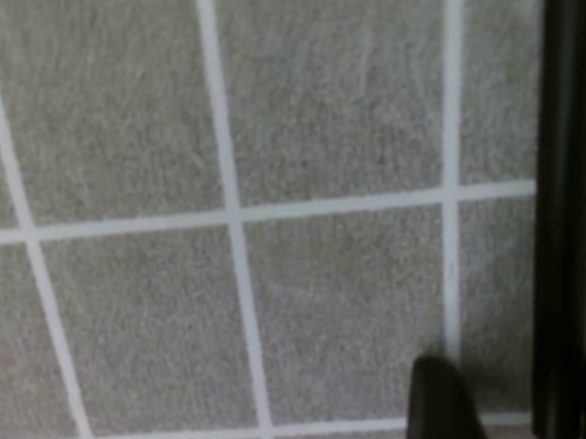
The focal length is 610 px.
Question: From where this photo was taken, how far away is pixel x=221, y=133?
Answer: ~10.8cm

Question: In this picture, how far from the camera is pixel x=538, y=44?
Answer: ~10.3cm

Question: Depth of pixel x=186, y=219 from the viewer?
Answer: ~11.3cm

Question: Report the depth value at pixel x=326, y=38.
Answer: ~10.3cm

